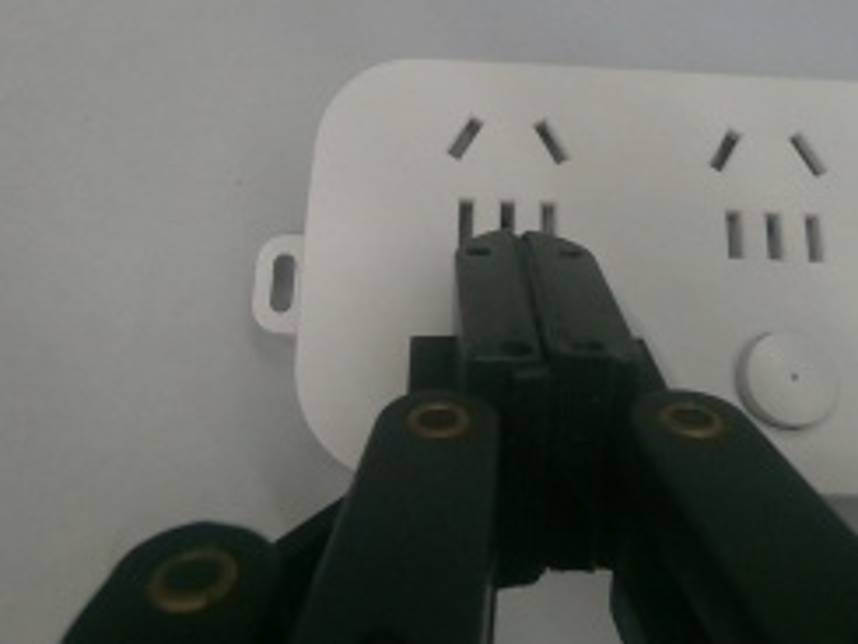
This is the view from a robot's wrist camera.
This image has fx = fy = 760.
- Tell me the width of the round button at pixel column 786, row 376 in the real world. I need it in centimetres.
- approx. 1.4 centimetres
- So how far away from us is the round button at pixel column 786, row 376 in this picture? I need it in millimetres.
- approx. 112 millimetres
